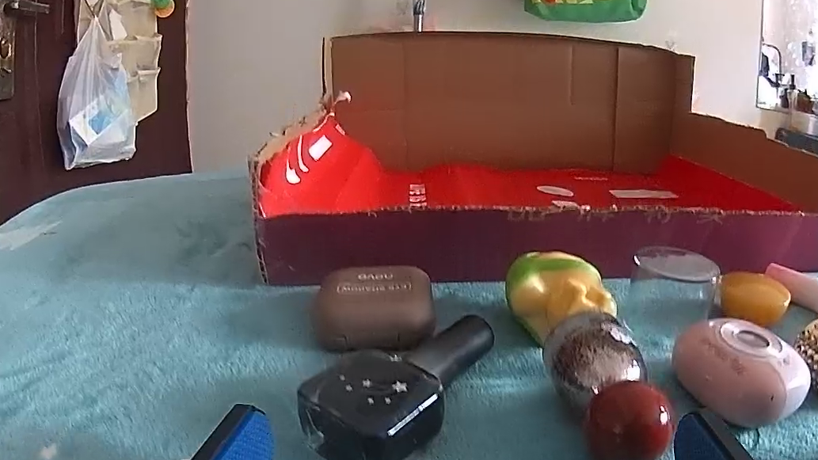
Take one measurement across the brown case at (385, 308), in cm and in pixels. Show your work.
Physical size ≈ 4.7 cm
Endpoints: (311, 310), (433, 307)
Apparent size = √((433 - 311)² + (310 - 307)²) = 122 px
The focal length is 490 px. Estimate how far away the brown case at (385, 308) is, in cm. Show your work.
Distance from the camera = focal length × physical size / apparent size = 490 × 4.7 / 122 = 18.9 cm
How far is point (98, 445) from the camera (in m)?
0.115
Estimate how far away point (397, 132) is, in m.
0.452
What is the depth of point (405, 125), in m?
0.452
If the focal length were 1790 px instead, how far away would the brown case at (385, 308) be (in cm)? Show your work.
Distance from the camera = focal length × physical size / apparent size = 1790 × 4.7 / 122 = 69.0 cm
